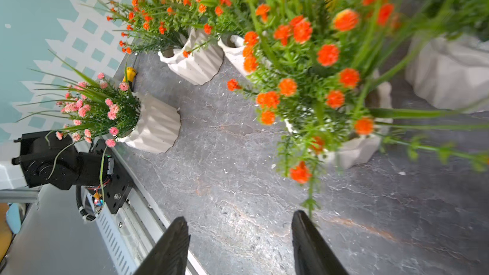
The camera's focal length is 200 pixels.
From the end effector fingertips to the white ribbed pot at (x=459, y=71) it is 19cm.
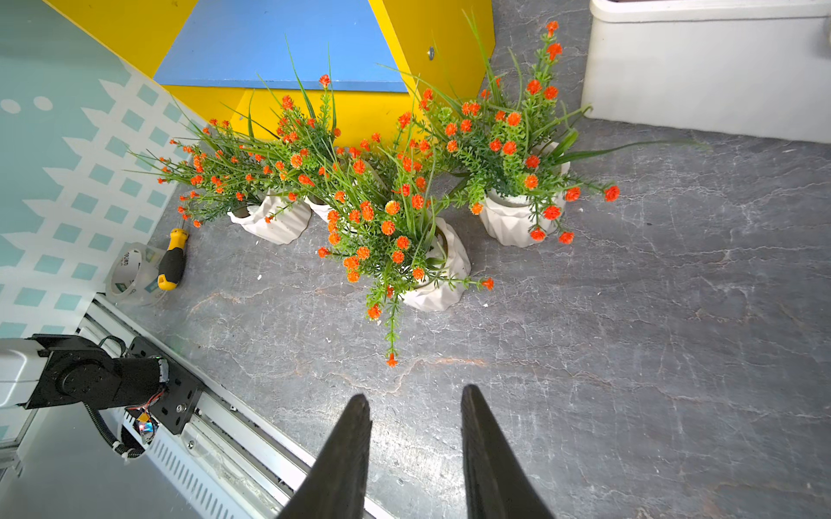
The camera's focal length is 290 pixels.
From the end effector fingertips to the white ribbed pot at (x=506, y=215) it is 21cm.
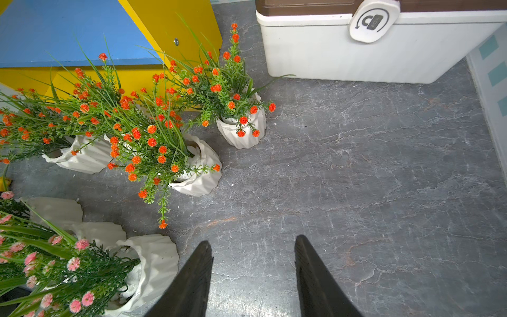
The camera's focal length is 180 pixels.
From the end effector fingertips to the white pot at (x=92, y=159) it is 42cm.
